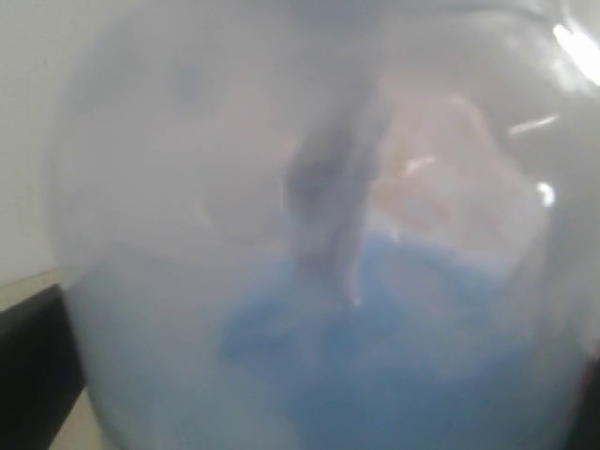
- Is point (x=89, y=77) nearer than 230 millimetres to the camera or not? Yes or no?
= No
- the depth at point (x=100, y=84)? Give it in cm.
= 30.4
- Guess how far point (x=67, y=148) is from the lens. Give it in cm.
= 30.5
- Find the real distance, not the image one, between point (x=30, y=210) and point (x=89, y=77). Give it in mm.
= 97
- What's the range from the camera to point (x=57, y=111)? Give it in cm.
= 29.8
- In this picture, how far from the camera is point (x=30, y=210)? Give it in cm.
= 31.0
